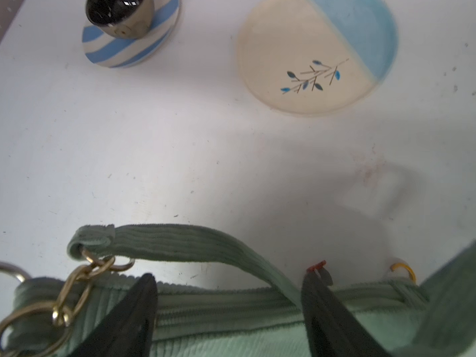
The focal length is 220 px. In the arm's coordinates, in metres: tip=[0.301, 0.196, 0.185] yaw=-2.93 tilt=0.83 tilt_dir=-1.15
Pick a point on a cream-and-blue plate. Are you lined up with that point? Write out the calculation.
Cream-and-blue plate: pixel (317, 44)
Spot straight below the gripper: (263, 257)
Error right in the image ≈ 0.085 m
Error up in the image ≈ 0.255 m
Image right, in the arm's axes = (cos(yaw), sin(yaw)) = (cos(-2.93), sin(-2.93)) = (-0.978, -0.210)
Image up, in the arm's axes = (-sin(yaw), cos(yaw)) = (0.210, -0.978)
Move = error right × image right + error up × image up = 0.085 × (-0.978, -0.210) + 0.255 × (0.210, -0.978) = (-0.030, -0.267) m
Goal = tip + move = (0.301, 0.196) + (-0.030, -0.267) = (0.271, -0.071) m
Length of the move = √((-0.030)² + (-0.267)²) = 0.269 m
Lined up (within 0.02 m)? 0.269 ≥ 0.02, so no
